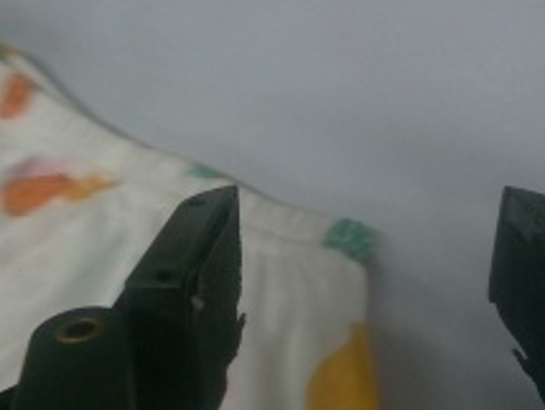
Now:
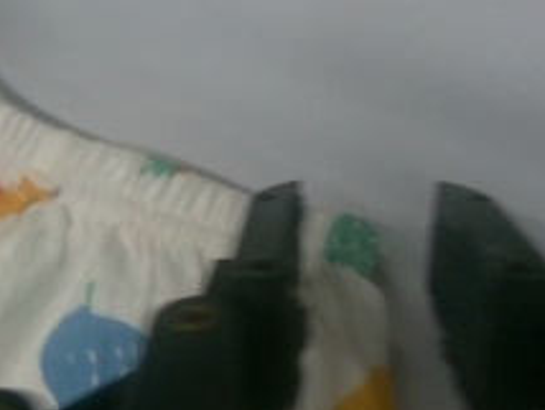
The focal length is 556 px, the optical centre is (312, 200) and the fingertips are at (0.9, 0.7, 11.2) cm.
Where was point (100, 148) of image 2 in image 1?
[156, 155]
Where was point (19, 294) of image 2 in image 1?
[86, 262]
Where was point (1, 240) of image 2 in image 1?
[71, 219]
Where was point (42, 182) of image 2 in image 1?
[106, 176]
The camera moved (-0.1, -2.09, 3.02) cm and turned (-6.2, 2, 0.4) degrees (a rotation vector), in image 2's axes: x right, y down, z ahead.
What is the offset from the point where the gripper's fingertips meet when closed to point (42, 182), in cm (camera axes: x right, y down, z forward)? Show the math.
In image 1: (106, 176)
Lens distortion: small
Corrected for the turn = (106, 176) rotated by (6.2, -2, -0.4) degrees = (81, 116)
Parallax in y = 116 − 182 = -66 px
Pixels from centre = 116 − 200 = -84 px
Depth = (focal length × move down − pixels from centre × move ahead) / parallax = (556 × (-2.09) − (-84) × 3.02) / (-66) = (-1162.04 − (-253.68)) / (-66) = -908.36 / (-66) = 13.8 cm
Right of the camera = (x − centre x) × depth / focal length = (42 − 312) × 13.8 / 556 = -6.7 cm
Down from the camera = (y − centre y) × depth / focal length = (182 − 200) × 13.8 / 556 = -0.4 cm
Offset = (right, down, depth) − fingertips = (-6.7, -0.4, 13.8) − (0.9, 0.7, 11.2) = (-7.6, -1.1, 2.6) cm
Between the fingers? no
